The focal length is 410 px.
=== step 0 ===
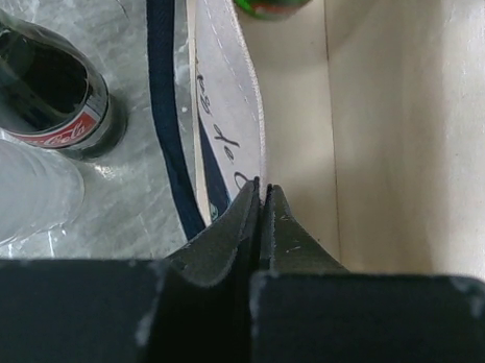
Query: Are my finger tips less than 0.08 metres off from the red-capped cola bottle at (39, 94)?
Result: no
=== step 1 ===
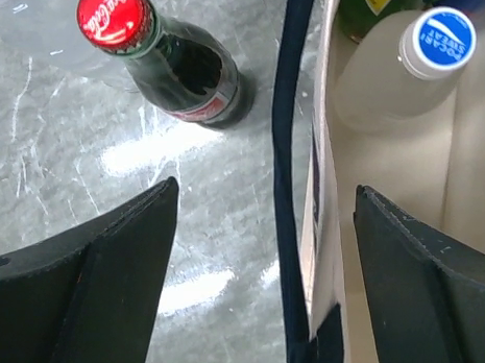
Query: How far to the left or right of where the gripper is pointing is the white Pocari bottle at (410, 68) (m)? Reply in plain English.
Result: My estimate is 0.065 metres right.
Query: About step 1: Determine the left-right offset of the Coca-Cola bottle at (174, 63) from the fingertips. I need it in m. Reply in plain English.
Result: Probably 0.048 metres left.
